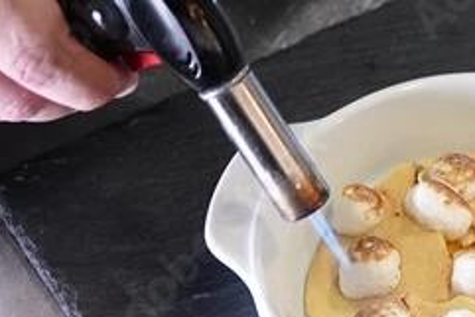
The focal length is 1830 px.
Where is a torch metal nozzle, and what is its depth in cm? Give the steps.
Position in the image: (269, 146)
Edge pixels: (227, 83), (314, 211)
Size in pixels = √((314 - 227)² + (211 - 83)²) = 155 px
Actual size ≈ 4.9 cm
Distance from the camera = focal length · actual size / size in pixels = 1830 · 4.9 / 155 = 57.9 cm
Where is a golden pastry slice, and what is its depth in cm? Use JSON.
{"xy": [412, 270], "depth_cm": 64.2}
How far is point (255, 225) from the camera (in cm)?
61.9
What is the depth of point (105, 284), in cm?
65.9
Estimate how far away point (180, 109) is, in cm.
70.9
